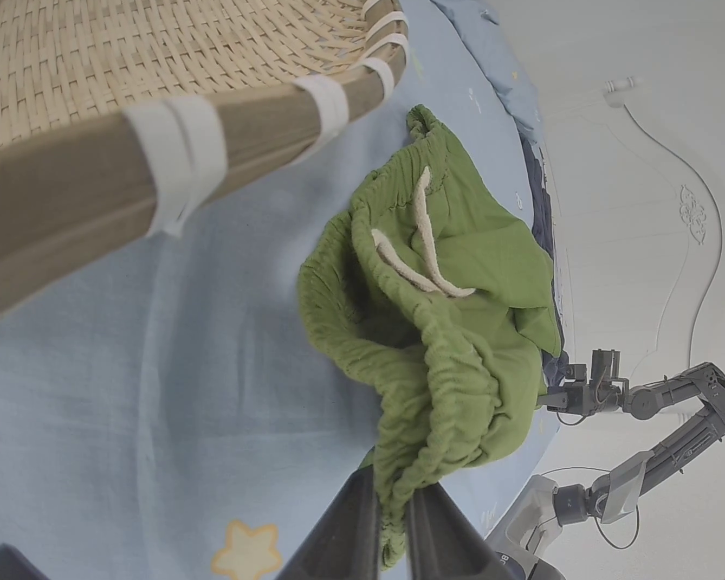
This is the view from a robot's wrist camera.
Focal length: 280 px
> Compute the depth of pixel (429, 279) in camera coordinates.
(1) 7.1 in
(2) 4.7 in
1
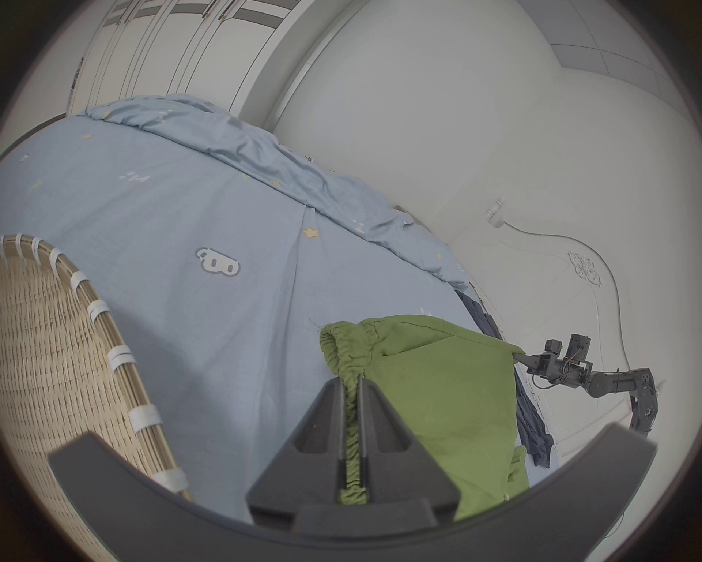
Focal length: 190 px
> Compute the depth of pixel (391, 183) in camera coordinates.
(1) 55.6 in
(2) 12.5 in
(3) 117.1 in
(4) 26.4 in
1
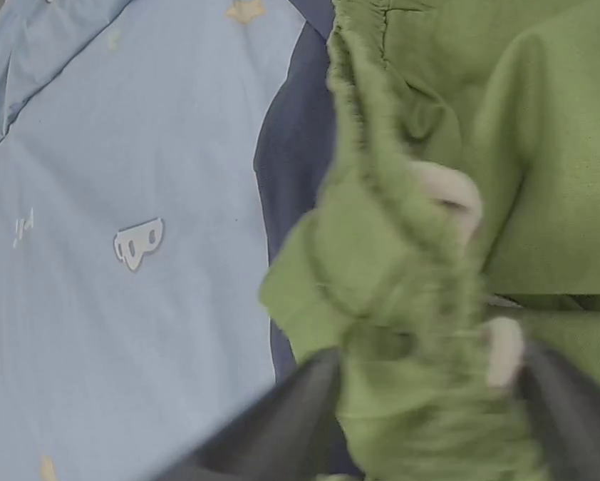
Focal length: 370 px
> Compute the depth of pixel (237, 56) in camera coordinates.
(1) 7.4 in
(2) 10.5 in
2
